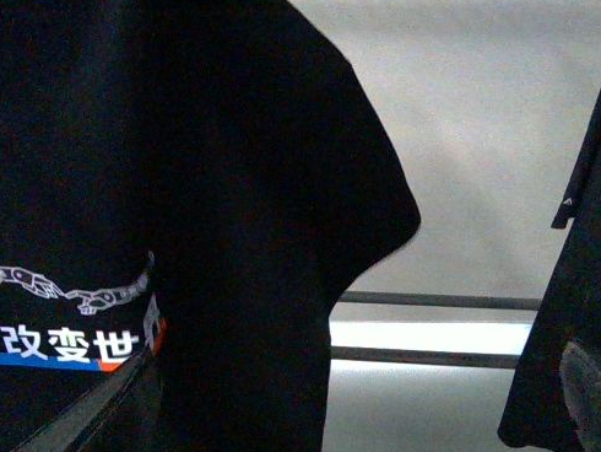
From the lens, pixel (577, 256) is about 68.1 cm away.
The distance separating pixel (130, 303) and pixel (98, 308) is roughly 1.8 cm.
The distance from pixel (74, 405) to pixel (577, 256) is 73.9 cm.
